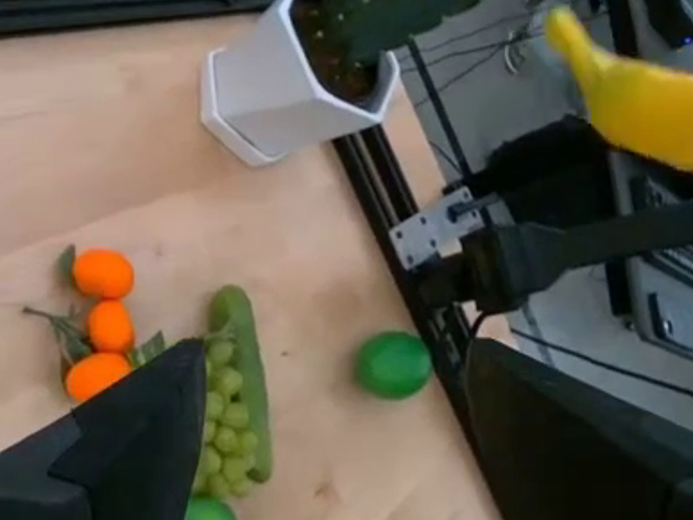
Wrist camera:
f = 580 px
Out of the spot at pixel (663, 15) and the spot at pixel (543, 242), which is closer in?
The spot at pixel (543, 242) is nearer.
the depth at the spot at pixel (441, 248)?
The spot at pixel (441, 248) sits about 733 millimeters away.
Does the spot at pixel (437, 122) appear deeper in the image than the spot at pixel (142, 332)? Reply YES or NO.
YES.
